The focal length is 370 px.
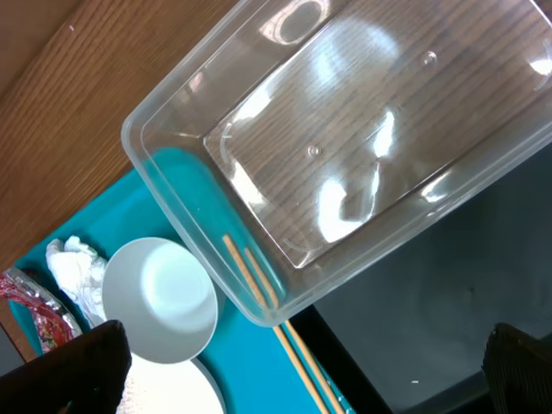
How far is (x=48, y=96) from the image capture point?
16.67 inches

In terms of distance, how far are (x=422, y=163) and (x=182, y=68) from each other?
205 mm

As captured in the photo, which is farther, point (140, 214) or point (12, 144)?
point (12, 144)

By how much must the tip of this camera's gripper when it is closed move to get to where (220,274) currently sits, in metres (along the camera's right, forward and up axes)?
(-0.048, 0.187, -0.015)

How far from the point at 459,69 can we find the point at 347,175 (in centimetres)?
12.6

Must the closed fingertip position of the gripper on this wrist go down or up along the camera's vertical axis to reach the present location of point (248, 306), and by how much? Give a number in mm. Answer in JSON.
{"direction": "down", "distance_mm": 38}

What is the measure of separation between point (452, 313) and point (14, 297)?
1.466ft

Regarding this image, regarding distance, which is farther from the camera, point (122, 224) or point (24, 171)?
point (24, 171)

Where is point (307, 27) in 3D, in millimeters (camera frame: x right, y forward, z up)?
(28, 325, 158)

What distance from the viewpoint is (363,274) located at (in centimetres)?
33.5

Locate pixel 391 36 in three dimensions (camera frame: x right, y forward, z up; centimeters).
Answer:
(9.8, 30.7, 14.4)

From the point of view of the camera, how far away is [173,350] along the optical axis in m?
0.373

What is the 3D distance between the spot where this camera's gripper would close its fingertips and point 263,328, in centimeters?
29.0

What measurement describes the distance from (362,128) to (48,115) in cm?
34.2

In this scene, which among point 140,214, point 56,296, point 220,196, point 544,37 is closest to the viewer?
point 544,37

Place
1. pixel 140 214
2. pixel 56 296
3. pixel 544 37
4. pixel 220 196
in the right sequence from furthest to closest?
pixel 56 296, pixel 140 214, pixel 220 196, pixel 544 37

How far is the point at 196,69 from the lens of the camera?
0.264m

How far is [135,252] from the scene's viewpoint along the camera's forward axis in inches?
14.66

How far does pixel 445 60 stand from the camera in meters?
0.296

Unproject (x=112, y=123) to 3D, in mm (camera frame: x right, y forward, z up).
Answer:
(-170, 403, 87)

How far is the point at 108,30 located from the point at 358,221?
0.317 metres

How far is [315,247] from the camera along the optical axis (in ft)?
1.143

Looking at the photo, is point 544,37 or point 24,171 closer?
point 544,37

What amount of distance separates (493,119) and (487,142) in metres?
0.019

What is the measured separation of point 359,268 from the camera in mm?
245

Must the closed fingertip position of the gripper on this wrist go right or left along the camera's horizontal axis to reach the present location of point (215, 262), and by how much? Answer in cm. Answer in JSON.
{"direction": "left", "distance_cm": 5.3}

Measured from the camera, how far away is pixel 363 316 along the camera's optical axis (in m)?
0.339
